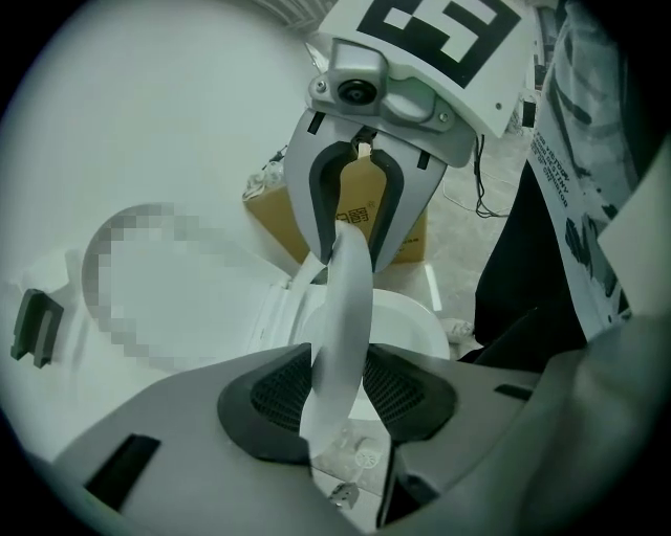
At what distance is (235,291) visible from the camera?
0.416m

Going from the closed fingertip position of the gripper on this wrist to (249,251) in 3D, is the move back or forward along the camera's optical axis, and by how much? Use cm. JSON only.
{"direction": "forward", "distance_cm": 32.0}

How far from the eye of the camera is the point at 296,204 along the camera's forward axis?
0.106m

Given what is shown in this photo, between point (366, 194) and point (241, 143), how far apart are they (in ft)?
2.427

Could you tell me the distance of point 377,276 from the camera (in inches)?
36.58

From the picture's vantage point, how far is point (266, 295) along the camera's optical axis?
19.65 inches

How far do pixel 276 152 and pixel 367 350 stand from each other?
123.8 cm

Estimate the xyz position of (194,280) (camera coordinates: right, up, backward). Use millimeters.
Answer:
(-364, -33, -326)

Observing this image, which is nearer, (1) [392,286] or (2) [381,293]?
(2) [381,293]

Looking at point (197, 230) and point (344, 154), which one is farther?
point (197, 230)

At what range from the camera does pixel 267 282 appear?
50.3 cm

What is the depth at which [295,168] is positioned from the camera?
91 mm

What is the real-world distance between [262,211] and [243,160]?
321 mm

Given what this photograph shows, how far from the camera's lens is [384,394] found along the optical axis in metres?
0.067

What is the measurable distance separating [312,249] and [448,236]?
108.1cm

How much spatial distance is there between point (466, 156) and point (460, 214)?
1235 millimetres

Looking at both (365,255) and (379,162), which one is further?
(365,255)

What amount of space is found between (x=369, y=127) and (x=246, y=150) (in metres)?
0.979

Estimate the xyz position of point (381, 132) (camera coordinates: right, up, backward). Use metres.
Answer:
(0.025, 0.076, -0.071)

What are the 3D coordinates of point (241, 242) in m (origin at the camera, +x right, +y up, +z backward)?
(-0.440, 0.115, -0.669)

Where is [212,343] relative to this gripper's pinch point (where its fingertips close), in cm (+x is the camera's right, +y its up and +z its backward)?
(-33.6, -15.0, -22.2)

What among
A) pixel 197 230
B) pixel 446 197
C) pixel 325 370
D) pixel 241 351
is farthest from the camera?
pixel 446 197

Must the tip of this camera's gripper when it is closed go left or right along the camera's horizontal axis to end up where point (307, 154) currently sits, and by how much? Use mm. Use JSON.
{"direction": "left", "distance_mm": 26}

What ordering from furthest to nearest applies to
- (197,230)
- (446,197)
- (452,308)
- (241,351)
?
(446,197)
(452,308)
(241,351)
(197,230)

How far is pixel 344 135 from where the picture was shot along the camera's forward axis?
0.075 meters

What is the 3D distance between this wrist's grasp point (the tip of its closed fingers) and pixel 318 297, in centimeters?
37.3

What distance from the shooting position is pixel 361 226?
70.7 cm
